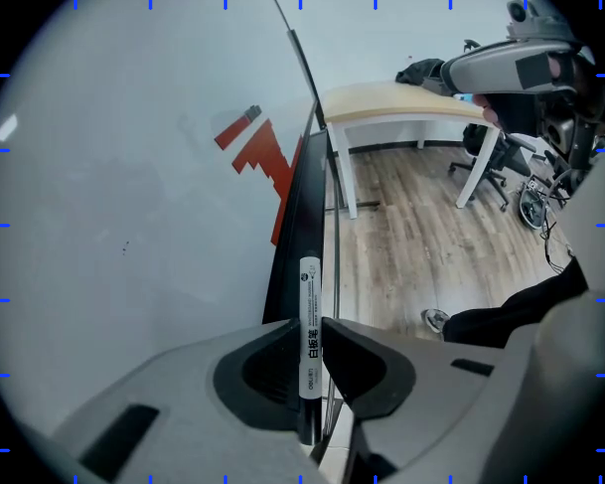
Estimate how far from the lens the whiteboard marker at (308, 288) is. 11.2cm
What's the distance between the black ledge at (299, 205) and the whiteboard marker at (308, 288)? 10.9cm
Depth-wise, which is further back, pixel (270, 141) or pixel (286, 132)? pixel (286, 132)
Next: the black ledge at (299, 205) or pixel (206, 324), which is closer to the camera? pixel (206, 324)
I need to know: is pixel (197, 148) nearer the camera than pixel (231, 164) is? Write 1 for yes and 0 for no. 1
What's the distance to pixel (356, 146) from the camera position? 149.0cm
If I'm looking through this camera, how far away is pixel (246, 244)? 11.8cm
